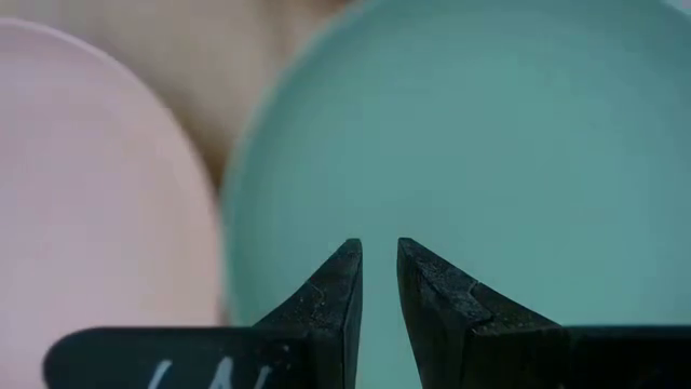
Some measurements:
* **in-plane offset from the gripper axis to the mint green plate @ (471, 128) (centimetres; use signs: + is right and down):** (4.2, -3.3)
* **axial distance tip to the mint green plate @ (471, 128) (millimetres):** 54
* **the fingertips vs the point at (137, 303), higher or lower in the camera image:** higher
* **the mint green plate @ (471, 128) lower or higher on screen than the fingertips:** higher
